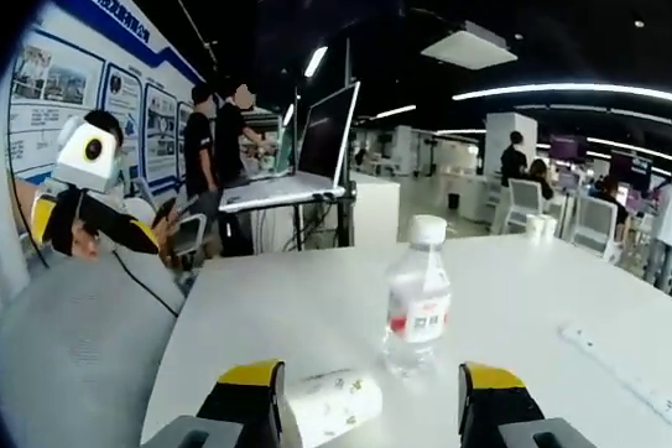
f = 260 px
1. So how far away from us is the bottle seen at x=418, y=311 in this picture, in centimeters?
22.5 centimeters
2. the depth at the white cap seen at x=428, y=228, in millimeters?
213 millimeters
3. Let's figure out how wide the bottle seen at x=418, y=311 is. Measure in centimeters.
5.7 centimeters
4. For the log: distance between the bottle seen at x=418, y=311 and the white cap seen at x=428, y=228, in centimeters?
7.3 centimeters
